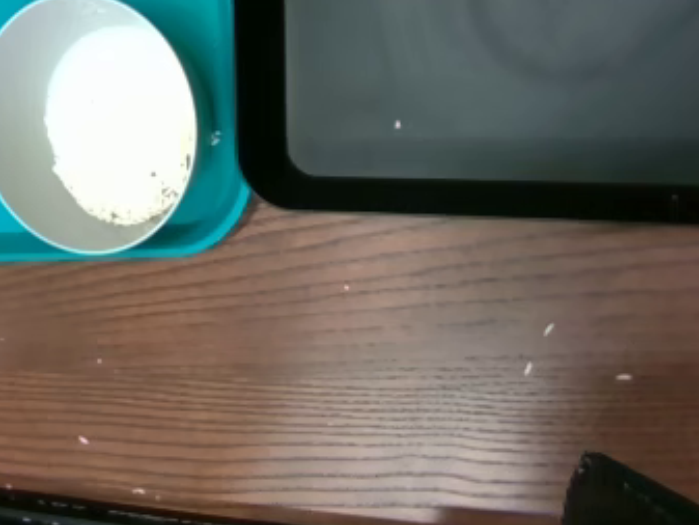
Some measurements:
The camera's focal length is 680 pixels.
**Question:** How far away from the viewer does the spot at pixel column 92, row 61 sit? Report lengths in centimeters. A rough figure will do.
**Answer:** It's 32cm away.

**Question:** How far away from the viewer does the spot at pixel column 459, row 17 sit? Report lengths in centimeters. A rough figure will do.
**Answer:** It's 29cm away.

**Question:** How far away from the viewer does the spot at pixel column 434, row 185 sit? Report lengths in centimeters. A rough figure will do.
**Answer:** It's 31cm away.

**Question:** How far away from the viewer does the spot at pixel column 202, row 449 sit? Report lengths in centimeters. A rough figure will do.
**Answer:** It's 38cm away.

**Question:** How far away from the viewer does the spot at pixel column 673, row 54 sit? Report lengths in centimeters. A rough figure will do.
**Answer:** It's 28cm away.

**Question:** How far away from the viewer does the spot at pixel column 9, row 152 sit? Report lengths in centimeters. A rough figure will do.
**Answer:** It's 32cm away.

